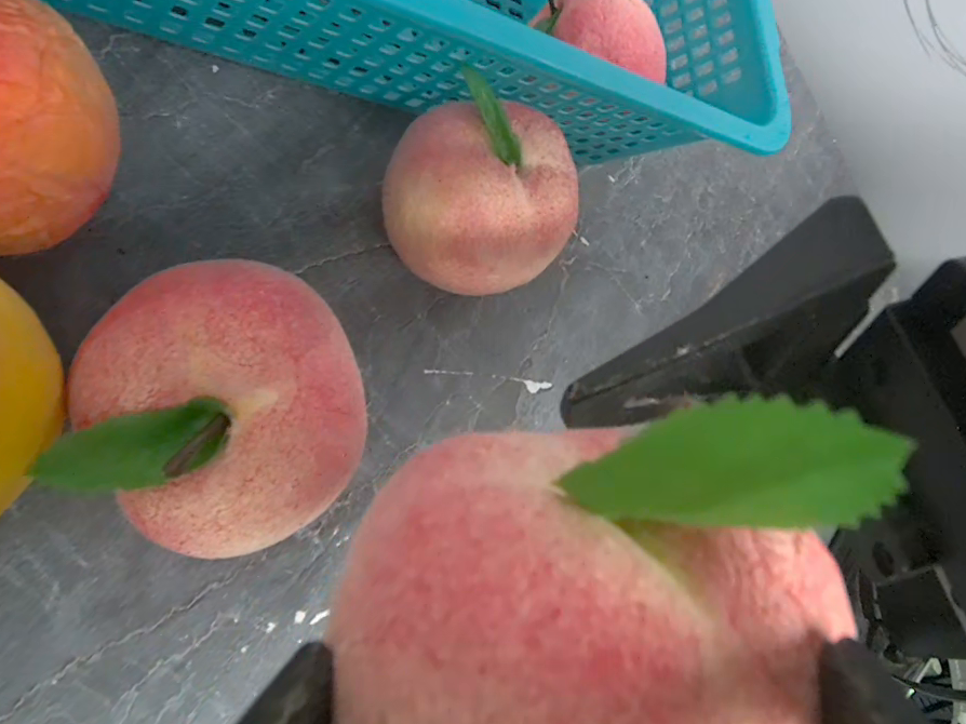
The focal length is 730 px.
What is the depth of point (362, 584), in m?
0.091
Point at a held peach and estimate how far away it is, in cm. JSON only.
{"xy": [575, 673], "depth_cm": 7.8}
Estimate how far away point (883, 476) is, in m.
0.077
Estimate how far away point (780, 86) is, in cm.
35.7
